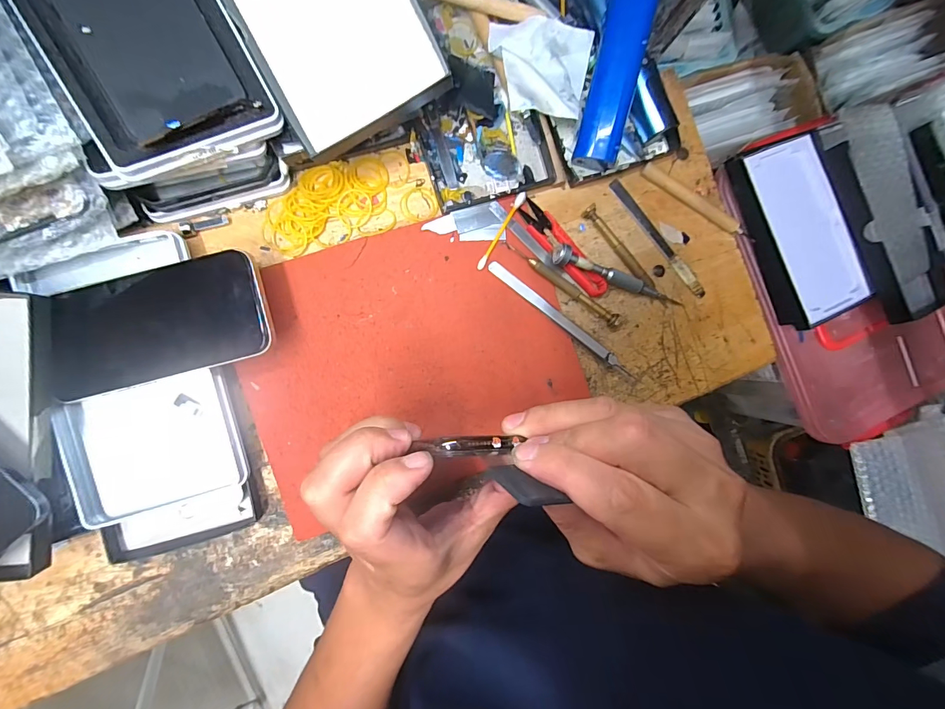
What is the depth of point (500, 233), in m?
0.328
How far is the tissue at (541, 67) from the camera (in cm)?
31.9
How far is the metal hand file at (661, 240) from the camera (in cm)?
35.9
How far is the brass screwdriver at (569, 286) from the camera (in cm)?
33.7
